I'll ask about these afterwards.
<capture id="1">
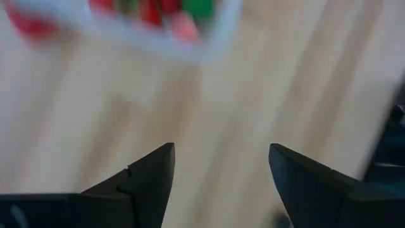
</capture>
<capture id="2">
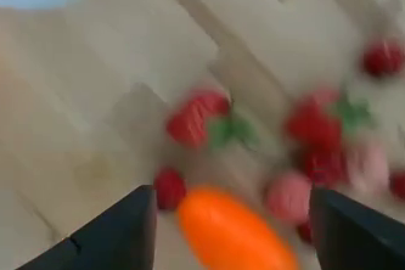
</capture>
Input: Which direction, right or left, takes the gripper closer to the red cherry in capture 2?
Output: right
